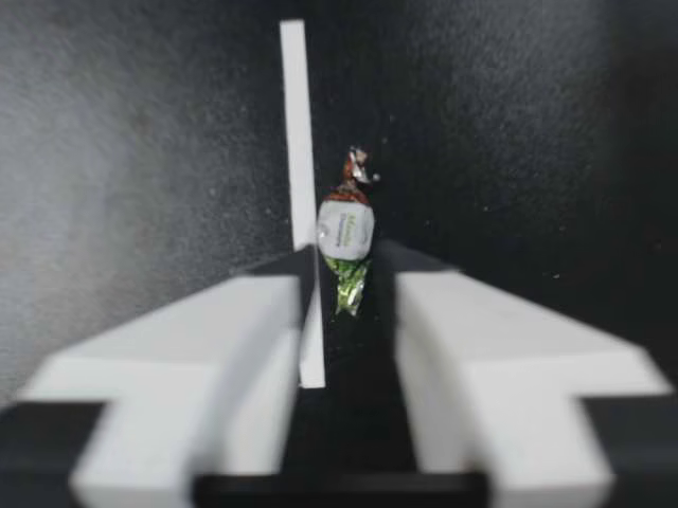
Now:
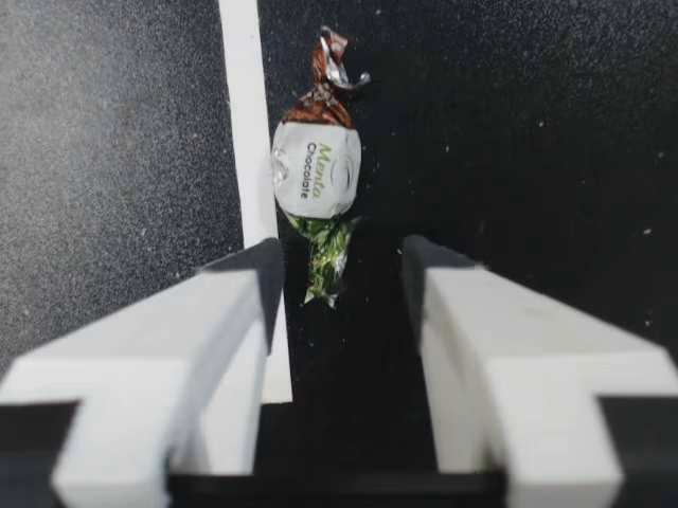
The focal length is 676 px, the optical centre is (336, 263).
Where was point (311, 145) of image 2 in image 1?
[343, 214]
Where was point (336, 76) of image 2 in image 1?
[359, 175]
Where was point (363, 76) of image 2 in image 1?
[376, 176]
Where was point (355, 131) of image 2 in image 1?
[370, 208]
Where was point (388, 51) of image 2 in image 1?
[390, 163]
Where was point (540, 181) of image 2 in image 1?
[488, 244]
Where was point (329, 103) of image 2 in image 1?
[354, 191]
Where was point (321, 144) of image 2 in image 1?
[349, 214]
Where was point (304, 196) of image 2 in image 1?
[338, 245]
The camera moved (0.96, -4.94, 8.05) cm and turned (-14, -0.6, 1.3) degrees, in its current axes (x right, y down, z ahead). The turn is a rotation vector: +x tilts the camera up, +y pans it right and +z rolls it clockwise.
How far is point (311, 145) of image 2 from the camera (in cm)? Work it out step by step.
In image 1: (343, 214)
Lens distortion: small
Corrected for the turn = (343, 214) rotated by (14, 0.6, -1.3) degrees = (348, 41)
Shift in y = 41 − 145 = -104 px
Pixels from centre = 41 − 263 = -222 px
Depth = (focal length × move down − pixels from centre × move ahead) ÷ shift = (676 × (-4.94) − (-222) × 8.05) ÷ (-104) = (-3339.44 − (-1787.1)) ÷ (-104) = -1552.34 ÷ (-104) = 14.9 cm
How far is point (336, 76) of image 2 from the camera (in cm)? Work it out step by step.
In image 1: (359, 175)
Lens distortion: small
Corrected for the turn = (359, 175) rotated by (14, 0.6, -1.3) degrees = (364, -3)
Shift in y = -3 − 76 = -79 px
Pixels from centre = -3 − 263 = -266 px
Depth = (focal length × move down − pixels from centre × move ahead) ÷ shift = (676 × (-4.94) − (-266) × 8.05) ÷ (-79) = (-3339.44 − (-2141.3)) ÷ (-79) = -1198.14 ÷ (-79) = 15.2 cm
